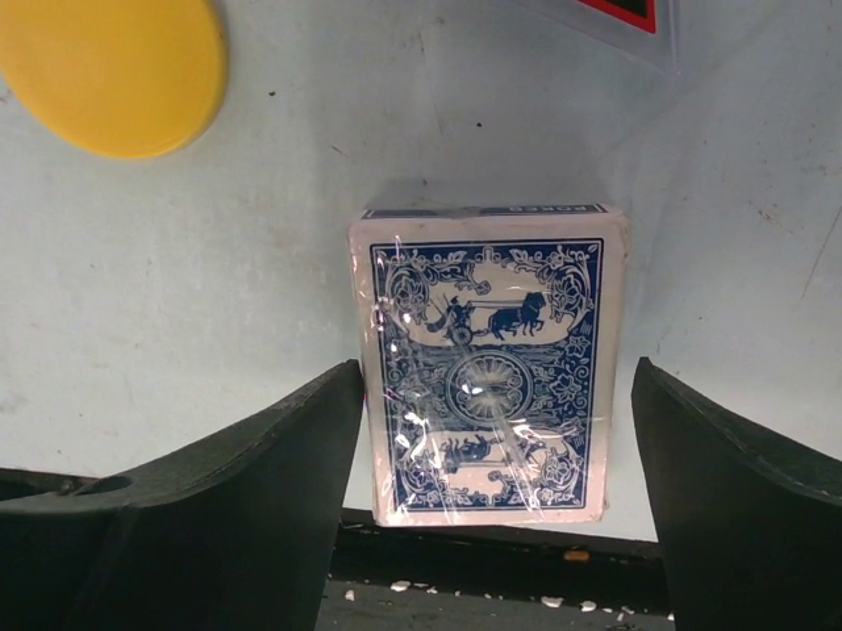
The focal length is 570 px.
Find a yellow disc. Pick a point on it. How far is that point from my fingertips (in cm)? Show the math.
Where the fingertips would meet: at (495, 380), depth ≈ 14.9 cm
Yellow disc: at (112, 65), depth ≈ 12.9 cm
Ahead = object depth − fingertip depth = 12.9 − 14.9 = -2.0 cm
Right of the fingertips ≈ -8.8 cm
Down from the fingertips ≈ -7.4 cm
Total distance = √(ahead² + right² + down²) = √((-2.0)² + (-8.8)² + (-7.4)²) = 11.7 cm
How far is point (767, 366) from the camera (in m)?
0.169
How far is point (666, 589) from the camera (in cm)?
20.3
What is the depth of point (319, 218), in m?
0.148
